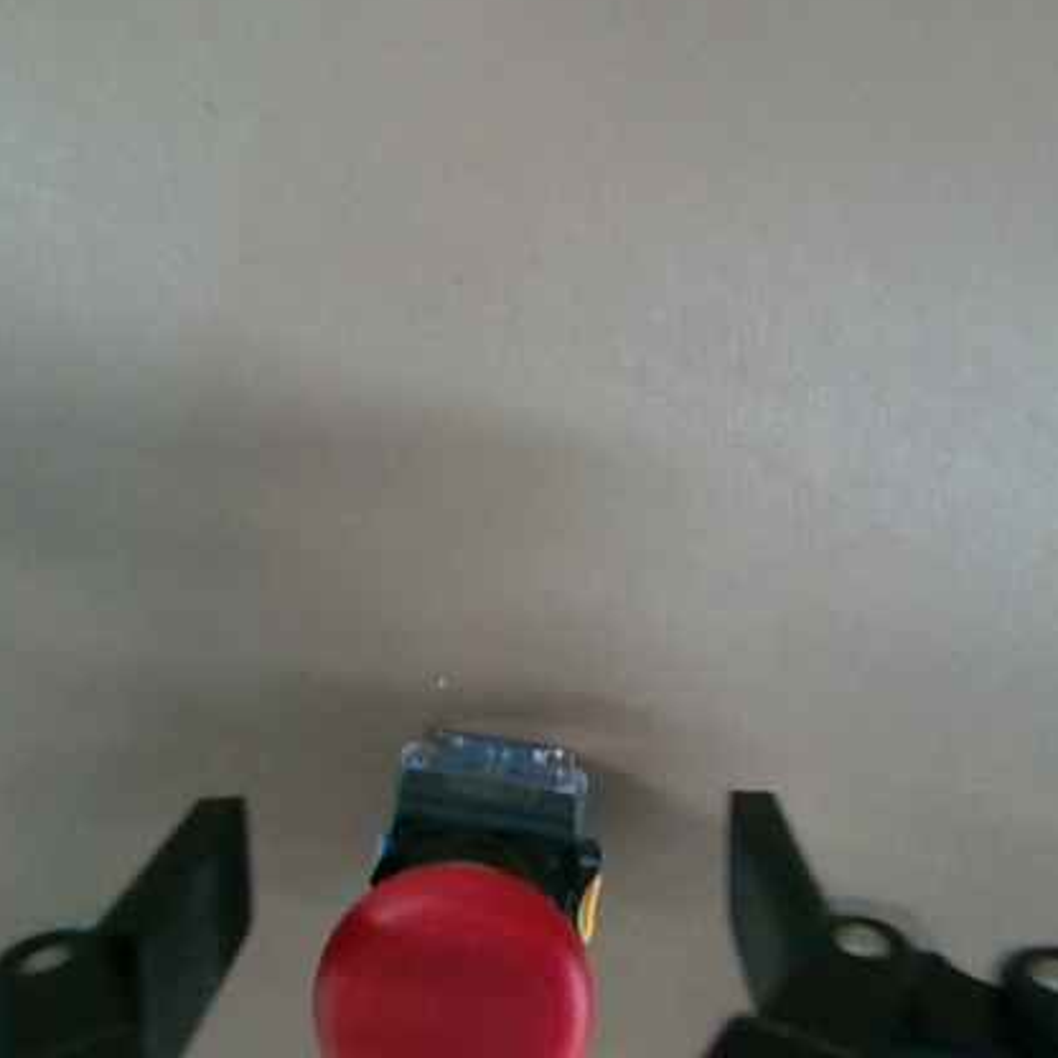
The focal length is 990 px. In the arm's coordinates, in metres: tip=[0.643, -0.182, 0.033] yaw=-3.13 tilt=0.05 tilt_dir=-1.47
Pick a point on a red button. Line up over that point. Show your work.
Red button: at (453, 993)
Where the gripper would land: (490, 831)
Gap right in the image ~ -0.002 m
Gap up in the image ~ -0.010 m
Image right, in the arm's axes = (cos(yaw), sin(yaw)) = (cos(-3.13), sin(-3.13)) = (-1.000, -0.012)
Image up, in the arm's axes = (-sin(yaw), cos(yaw)) = (0.012, -1.000)
Move = gap right * image right + gap up * image up = -0.002 * (-1.000, -0.012) + (-0.010) * (0.012, -1.000) = (0.002, 0.010) m
New position = tip + move = (0.643, -0.182) + (0.002, 0.010) = (0.645, -0.172) m
Distance to move = sqrt(0.002**2 + 0.010**2) = 0.010 m
Lined up before moving (within 0.02 m)? 0.010 < 0.02, so yes
